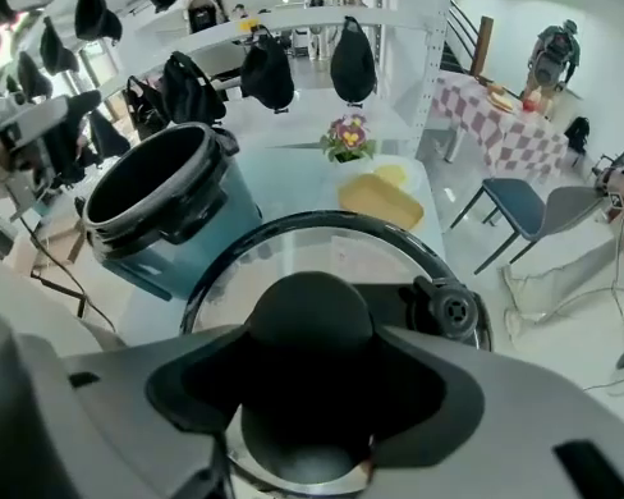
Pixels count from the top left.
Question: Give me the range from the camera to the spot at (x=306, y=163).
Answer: The depth is 20.0 inches.

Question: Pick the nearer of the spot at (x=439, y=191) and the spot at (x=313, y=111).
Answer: The spot at (x=313, y=111) sits closer.

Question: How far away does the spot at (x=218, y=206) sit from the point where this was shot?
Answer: Estimated at 7.3 inches.

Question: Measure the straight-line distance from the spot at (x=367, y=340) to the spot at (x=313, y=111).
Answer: 35.8 inches

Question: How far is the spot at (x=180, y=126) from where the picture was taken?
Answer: Somewhere near 9.9 inches.

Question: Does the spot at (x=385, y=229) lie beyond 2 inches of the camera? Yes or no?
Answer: Yes

